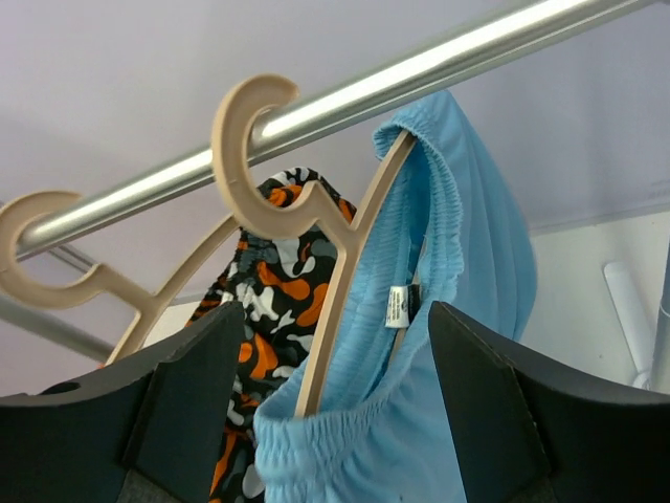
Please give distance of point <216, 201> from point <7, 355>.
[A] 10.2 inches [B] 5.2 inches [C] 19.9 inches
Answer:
C
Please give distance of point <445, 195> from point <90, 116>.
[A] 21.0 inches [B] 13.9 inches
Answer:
A
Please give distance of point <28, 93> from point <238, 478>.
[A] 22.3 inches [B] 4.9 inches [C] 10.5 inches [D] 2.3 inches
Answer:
A
